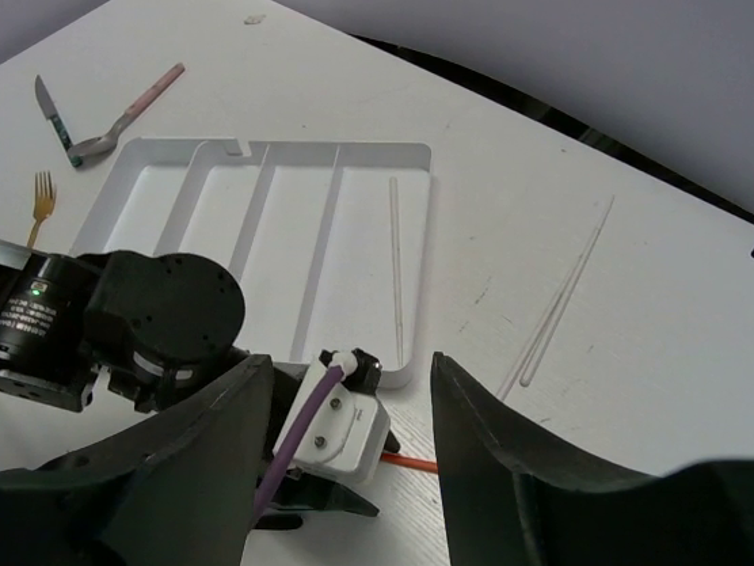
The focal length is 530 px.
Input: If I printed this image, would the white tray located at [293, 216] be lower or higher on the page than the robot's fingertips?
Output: The white tray located at [293, 216] is higher in the image.
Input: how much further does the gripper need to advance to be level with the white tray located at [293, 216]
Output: About 35.3 centimeters.
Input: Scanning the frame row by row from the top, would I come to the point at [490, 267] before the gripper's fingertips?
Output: Yes.
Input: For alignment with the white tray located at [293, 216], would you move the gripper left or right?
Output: That's left.
